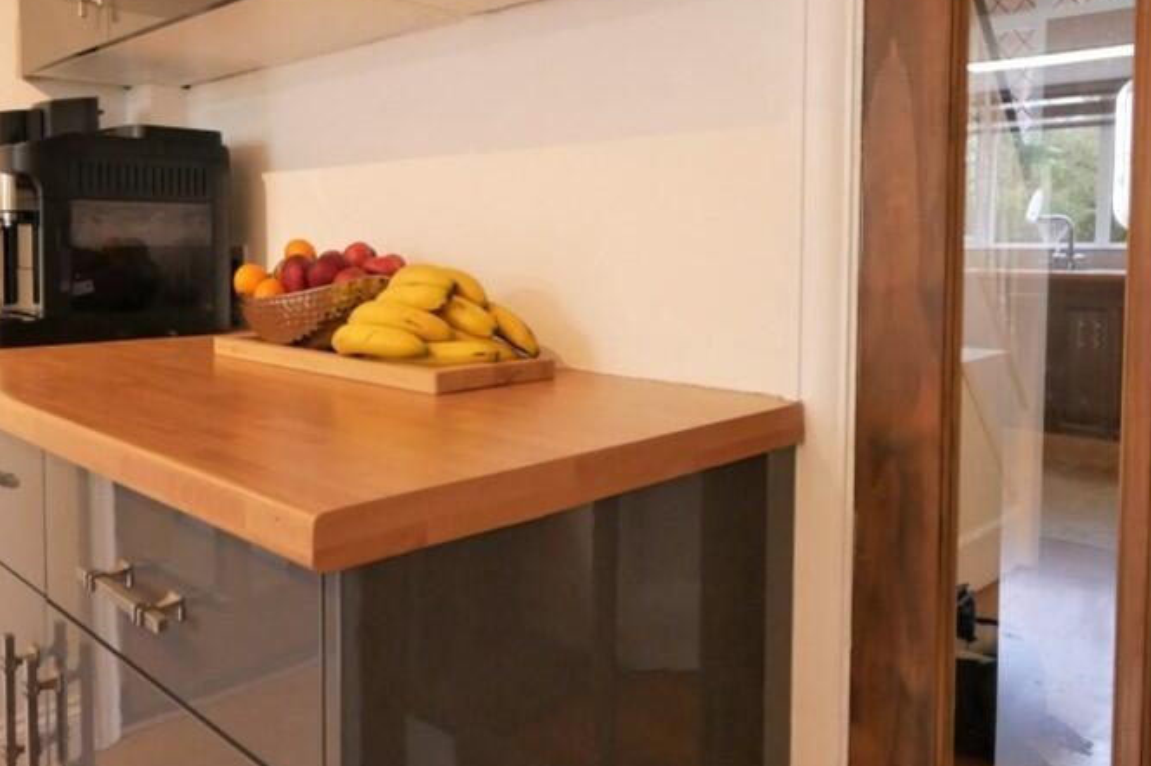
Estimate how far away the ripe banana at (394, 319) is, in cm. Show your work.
Endpoints: (352, 311), (452, 335)
Physical size ≈ 12.5 cm
Size in pixels = √((452 - 352)² + (335 - 311)²) = 103 px
Focal length ≈ 920 px
Depth = focal length · physical size / size in pixels = 920 · 12.5 / 103 = 111.7 cm
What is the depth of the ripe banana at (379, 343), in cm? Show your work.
Endpoints: (332, 336), (428, 348)
Physical size ≈ 11.8 cm
Size in pixels = √((428 - 332)² + (348 - 336)²) = 97 px
Depth = focal length · physical size / size in pixels = 920 · 11.8 / 97 = 111.9 cm
